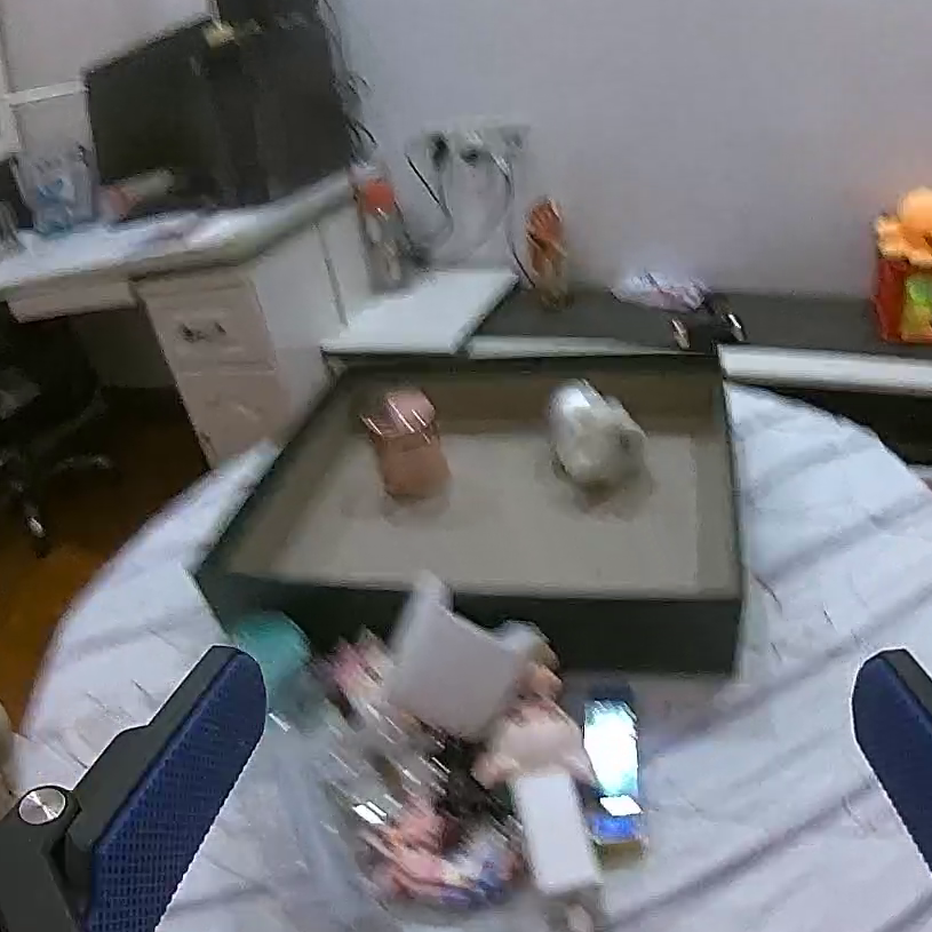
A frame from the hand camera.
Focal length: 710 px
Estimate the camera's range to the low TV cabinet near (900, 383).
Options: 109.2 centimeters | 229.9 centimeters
109.2 centimeters
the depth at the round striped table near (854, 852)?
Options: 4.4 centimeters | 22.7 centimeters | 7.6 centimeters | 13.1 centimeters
22.7 centimeters
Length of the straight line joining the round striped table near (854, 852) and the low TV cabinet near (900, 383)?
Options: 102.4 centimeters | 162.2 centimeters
102.4 centimeters
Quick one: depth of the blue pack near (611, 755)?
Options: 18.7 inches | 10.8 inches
10.8 inches
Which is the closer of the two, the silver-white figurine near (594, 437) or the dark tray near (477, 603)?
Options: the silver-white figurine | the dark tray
the dark tray
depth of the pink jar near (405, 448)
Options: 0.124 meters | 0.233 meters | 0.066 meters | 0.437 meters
0.437 meters
